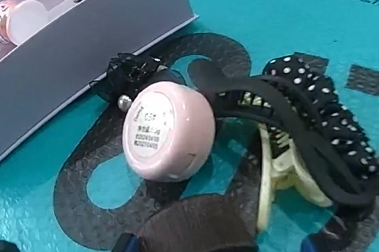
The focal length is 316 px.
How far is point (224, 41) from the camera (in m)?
0.222
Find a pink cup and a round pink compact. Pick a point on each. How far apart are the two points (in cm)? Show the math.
Pink cup: pixel (15, 22), depth ≈ 24.2 cm
Round pink compact: pixel (169, 130), depth ≈ 14.1 cm
Gap across the image ≈ 21.4 cm
Depth gap = 24.2 − 14.1 = 10.1 cm
Straight-line distance = √(gap across the image² + depth gap²) = √(21.4² + 10.1²) = 23.7 cm
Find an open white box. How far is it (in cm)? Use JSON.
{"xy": [79, 63], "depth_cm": 19.3}
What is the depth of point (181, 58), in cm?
22.0
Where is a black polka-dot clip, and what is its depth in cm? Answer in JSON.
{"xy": [325, 114], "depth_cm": 14.5}
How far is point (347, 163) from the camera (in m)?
0.128
